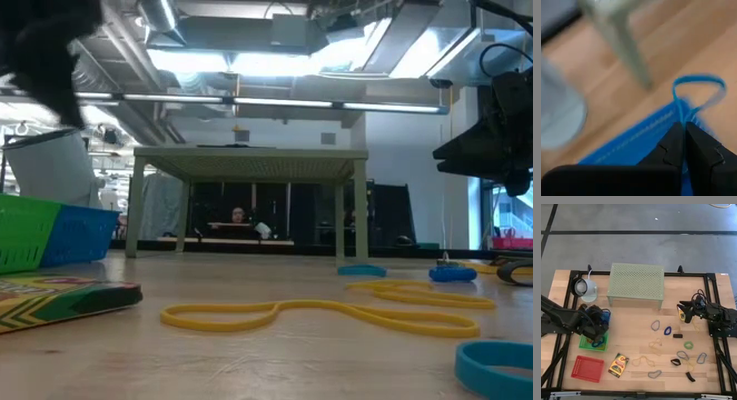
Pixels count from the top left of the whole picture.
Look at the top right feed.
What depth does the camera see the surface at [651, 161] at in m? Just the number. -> 0.060
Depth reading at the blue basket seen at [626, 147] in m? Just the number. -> 0.233
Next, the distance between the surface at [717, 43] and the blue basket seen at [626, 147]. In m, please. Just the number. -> 0.221
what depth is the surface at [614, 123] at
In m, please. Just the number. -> 0.283
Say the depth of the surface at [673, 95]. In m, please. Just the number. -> 0.272
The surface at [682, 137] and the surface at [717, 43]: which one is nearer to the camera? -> surface at [682, 137]
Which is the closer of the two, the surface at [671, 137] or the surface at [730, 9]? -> surface at [671, 137]
